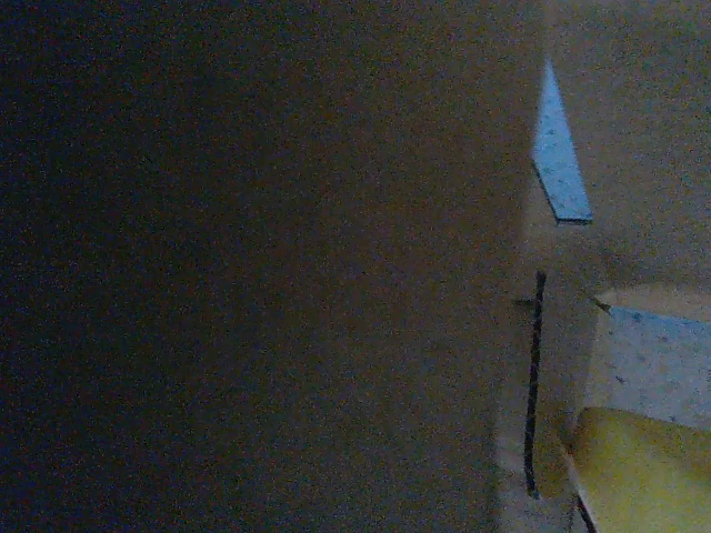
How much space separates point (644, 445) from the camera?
0.237ft

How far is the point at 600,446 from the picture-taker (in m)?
0.083

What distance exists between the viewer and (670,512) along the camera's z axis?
66 millimetres

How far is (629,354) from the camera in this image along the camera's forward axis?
0.120 m

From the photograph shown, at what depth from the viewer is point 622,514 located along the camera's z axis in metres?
0.077

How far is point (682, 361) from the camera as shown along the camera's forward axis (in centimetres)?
11.3

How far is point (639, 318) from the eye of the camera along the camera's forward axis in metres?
0.121

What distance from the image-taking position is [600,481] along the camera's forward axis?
8.4cm
